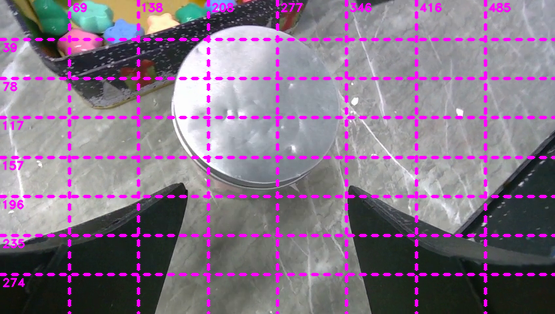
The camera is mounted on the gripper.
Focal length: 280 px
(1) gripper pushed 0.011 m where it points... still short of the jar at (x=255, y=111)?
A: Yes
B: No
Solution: A
